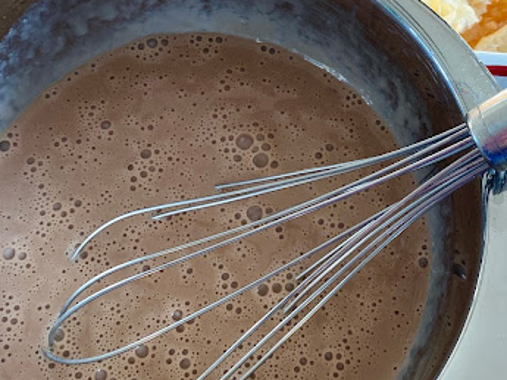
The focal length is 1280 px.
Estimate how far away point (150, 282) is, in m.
0.471
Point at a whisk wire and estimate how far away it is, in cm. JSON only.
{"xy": [304, 279], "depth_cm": 46.8}
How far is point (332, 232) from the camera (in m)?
0.479
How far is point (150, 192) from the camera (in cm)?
48.7
